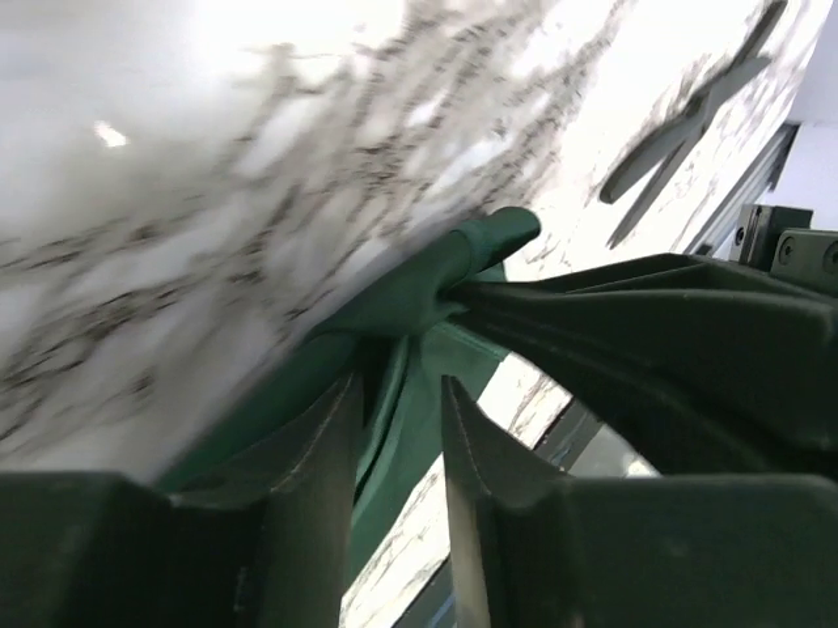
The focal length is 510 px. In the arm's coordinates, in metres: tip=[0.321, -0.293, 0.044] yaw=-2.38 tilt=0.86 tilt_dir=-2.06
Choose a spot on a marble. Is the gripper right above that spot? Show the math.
Marble: at (219, 164)
Going straight down, the gripper lands at: (365, 362)
Error right in the image ≈ -0.028 m
Error up in the image ≈ 0.068 m
Image right, in the arm's axes = (cos(yaw), sin(yaw)) = (cos(-2.38), sin(-2.38)) = (-0.724, -0.690)
Image up, in the arm's axes = (-sin(yaw), cos(yaw)) = (0.690, -0.724)
Move = error right * image right + error up * image up = -0.028 * (-0.724, -0.690) + 0.068 * (0.690, -0.724) = (0.067, -0.030) m
New position = tip + move = (0.321, -0.293) + (0.067, -0.030) = (0.388, -0.323) m
Length of the move = sqrt(0.067^2 + (-0.030)^2) = 0.073 m
Lined up (within 0.02 m)? 0.073 >= 0.02, so no
